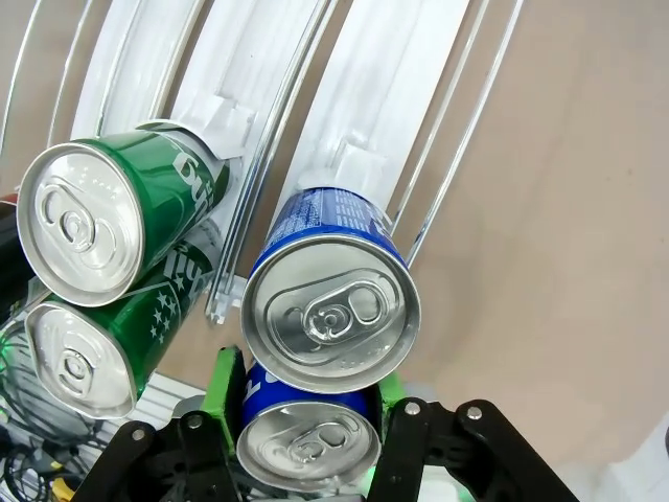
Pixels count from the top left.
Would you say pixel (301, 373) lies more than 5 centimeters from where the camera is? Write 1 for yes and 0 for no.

1

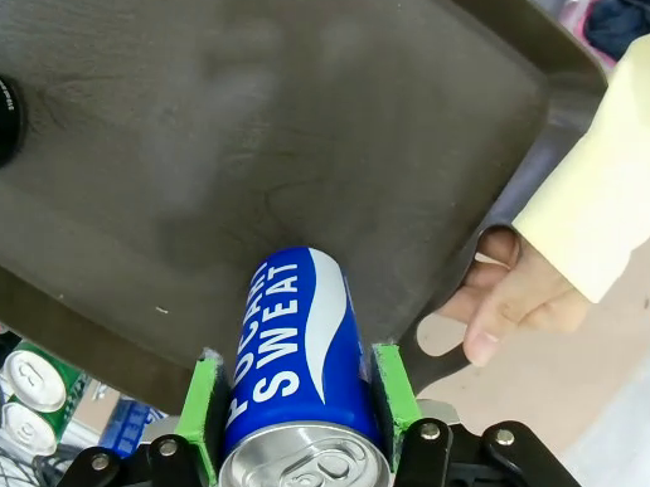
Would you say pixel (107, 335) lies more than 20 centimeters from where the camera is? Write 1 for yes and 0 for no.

1

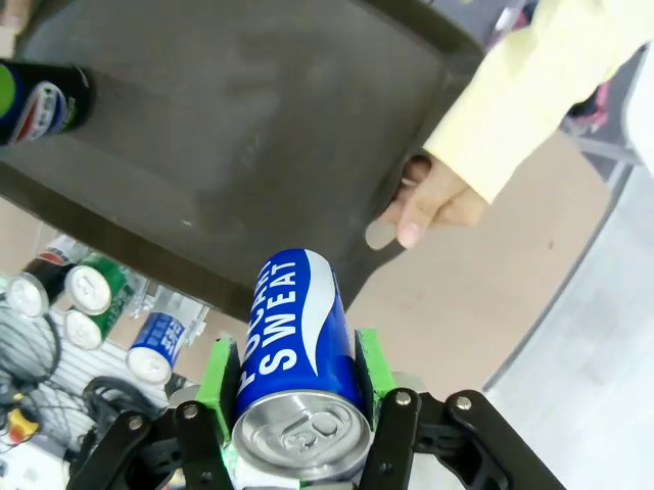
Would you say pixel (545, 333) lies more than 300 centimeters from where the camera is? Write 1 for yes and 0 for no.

0

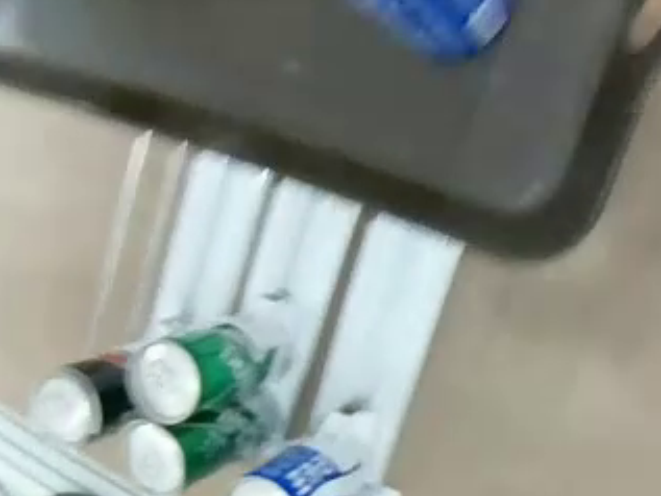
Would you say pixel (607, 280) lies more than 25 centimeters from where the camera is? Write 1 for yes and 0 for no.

1

